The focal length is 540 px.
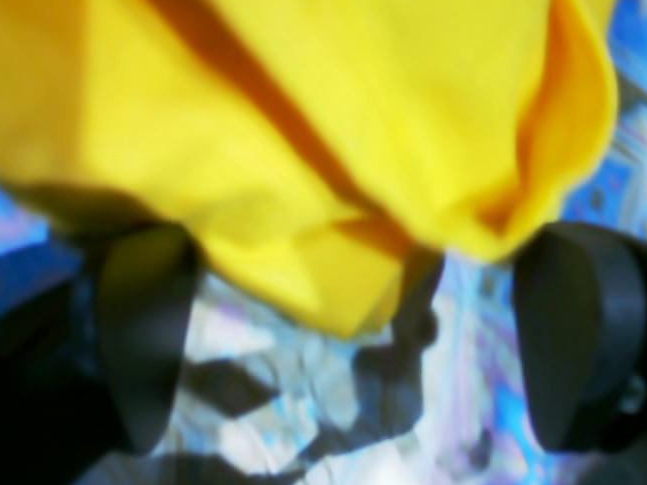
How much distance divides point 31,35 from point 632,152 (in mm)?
175

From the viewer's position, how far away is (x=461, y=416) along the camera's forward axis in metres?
0.157

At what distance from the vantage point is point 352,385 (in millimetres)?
141

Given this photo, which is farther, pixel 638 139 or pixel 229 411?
pixel 638 139

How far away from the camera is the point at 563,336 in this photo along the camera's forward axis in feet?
0.259

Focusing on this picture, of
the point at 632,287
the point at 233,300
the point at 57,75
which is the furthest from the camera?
the point at 233,300

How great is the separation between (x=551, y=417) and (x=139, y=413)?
0.213ft

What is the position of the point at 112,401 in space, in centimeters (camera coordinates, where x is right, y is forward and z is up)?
(-2.9, 7.7, -2.2)

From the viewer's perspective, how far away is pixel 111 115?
0.307 ft

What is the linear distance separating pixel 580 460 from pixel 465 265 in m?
0.089

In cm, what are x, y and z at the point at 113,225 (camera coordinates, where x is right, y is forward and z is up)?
(-3.7, 10.1, 0.3)

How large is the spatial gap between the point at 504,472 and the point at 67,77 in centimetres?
15.7

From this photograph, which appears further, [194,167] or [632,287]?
[194,167]

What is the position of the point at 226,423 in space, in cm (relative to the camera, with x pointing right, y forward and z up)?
(-2.3, 12.8, -4.3)

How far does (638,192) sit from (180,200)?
16.0cm

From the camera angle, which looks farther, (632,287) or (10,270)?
(10,270)

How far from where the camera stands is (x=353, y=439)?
0.466ft

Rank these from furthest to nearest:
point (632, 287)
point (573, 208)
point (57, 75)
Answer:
point (573, 208) > point (57, 75) > point (632, 287)

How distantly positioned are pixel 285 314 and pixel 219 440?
0.034 meters

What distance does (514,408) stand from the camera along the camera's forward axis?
16.5 cm

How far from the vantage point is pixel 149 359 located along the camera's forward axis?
88 mm

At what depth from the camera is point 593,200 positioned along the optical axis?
17.4 centimetres

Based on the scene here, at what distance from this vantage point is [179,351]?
99 mm
